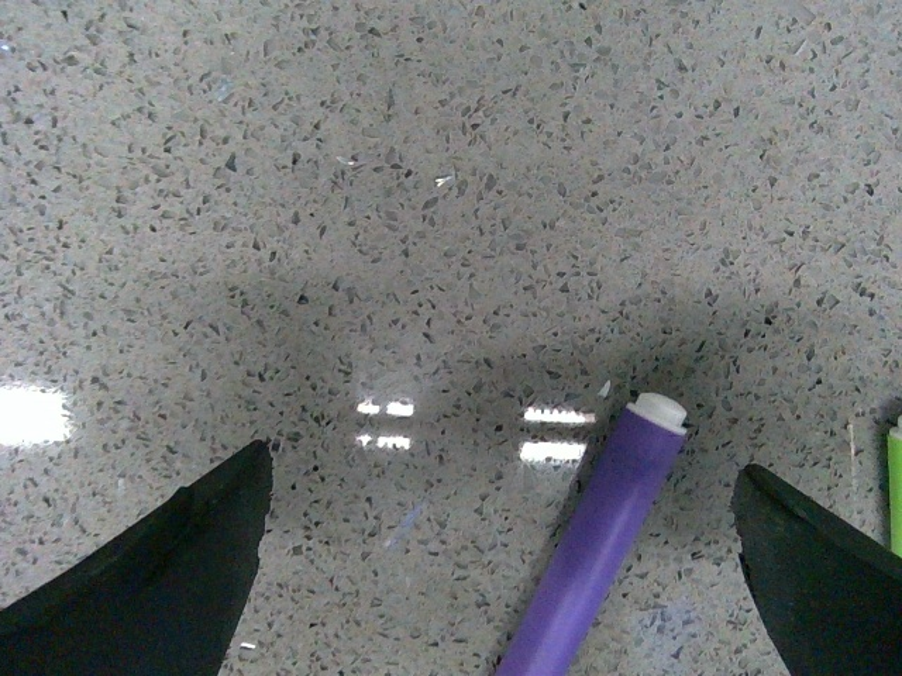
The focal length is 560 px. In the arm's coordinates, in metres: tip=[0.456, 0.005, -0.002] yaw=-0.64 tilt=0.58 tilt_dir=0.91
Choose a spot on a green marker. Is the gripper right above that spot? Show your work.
Green marker: at (894, 451)
Where the gripper would land: (481, 441)
Gap right in the picture ≈ 0.101 m
Gap up in the picture ≈ -0.001 m
Picture right, in the arm's axes = (cos(yaw), sin(yaw)) = (cos(-0.64), sin(-0.64)) = (0.802, -0.597)
Picture up, in the arm's axes = (-sin(yaw), cos(yaw)) = (0.597, 0.802)
Move = gap right × picture right + gap up × picture up = 0.101 × (0.802, -0.597) + (-0.001) × (0.597, 0.802) = (0.080, -0.061) m
New position = tip + move = (0.456, 0.005) + (0.080, -0.061) = (0.536, -0.056) m
Length of the move = √(0.080² + (-0.061)²) = 0.101 m
Lined up (within 0.02 m)? 0.101 ≥ 0.02, so no
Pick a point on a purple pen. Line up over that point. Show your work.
Purple pen: at (640, 451)
Where the gripper would land: (481, 441)
Gap right in the picture ≈ 0.035 m
Gap up in the picture ≈ 0.000 m
Picture right, in the arm's axes = (cos(yaw), sin(yaw)) = (cos(-0.64), sin(-0.64)) = (0.802, -0.597)
Picture up, in the arm's axes = (-sin(yaw), cos(yaw)) = (0.597, 0.802)
Move = gap right × picture right + gap up × picture up = 0.035 × (0.802, -0.597) + 0.000 × (0.597, 0.802) = (0.028, -0.021) m
New position = tip + move = (0.456, 0.005) + (0.028, -0.021) = (0.484, -0.016) m
Length of the move = √(0.028² + (-0.021)²) = 0.035 m
Lined up before moving (within 0.02 m)? 0.035 ≥ 0.02, so no
